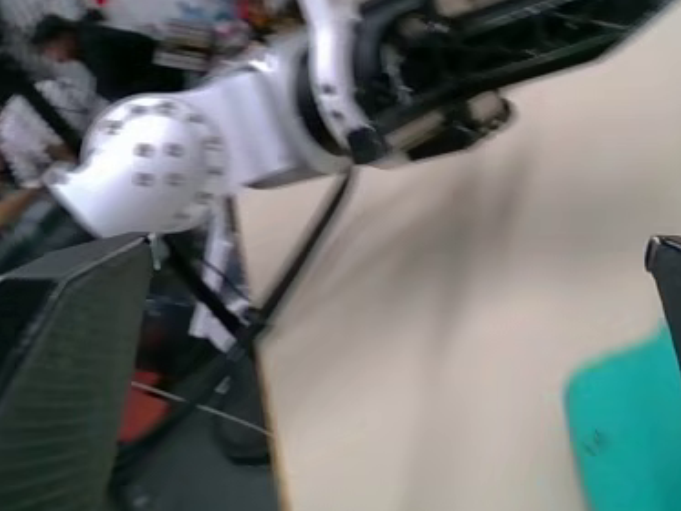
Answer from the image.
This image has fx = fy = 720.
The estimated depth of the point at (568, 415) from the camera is 21 cm.
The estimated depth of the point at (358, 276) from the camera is 37 cm.
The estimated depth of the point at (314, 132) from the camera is 29 cm.
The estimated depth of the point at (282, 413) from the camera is 32 cm.
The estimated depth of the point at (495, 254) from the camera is 32 cm.
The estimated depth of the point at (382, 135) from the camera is 25 cm.
